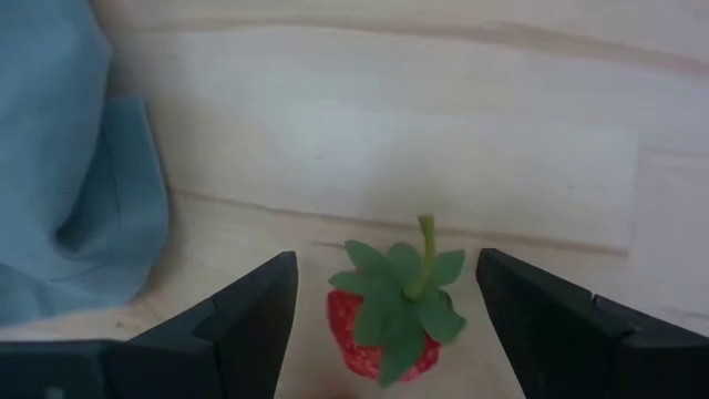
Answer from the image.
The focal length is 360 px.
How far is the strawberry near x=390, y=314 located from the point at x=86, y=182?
About 89 mm apart.

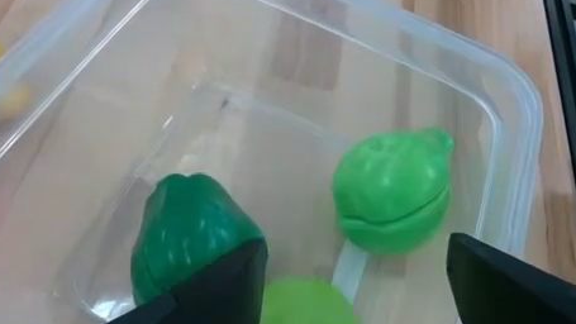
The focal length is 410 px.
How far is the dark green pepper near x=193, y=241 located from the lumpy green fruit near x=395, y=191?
About 74 mm apart.

